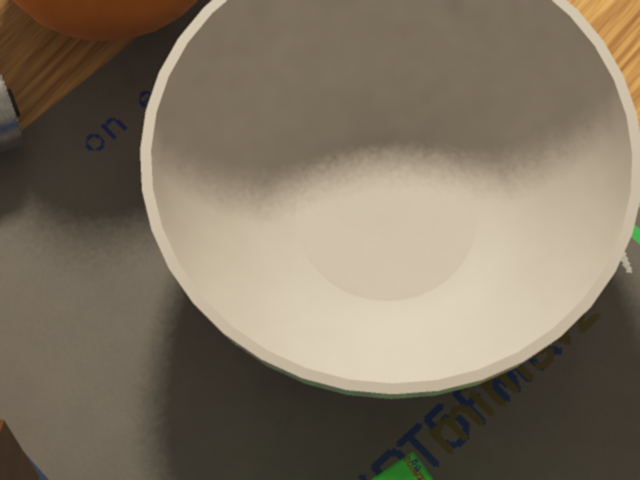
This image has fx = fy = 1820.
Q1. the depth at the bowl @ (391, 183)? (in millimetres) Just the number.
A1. 557

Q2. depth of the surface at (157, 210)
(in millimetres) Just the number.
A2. 503

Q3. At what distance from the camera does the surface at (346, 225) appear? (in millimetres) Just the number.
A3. 552

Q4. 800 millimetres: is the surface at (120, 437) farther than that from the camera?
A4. no

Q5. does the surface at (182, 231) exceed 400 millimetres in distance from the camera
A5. yes

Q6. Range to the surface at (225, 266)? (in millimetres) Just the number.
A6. 532

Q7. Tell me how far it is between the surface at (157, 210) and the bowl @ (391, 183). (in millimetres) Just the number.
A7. 86

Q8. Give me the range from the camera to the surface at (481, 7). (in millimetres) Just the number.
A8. 545

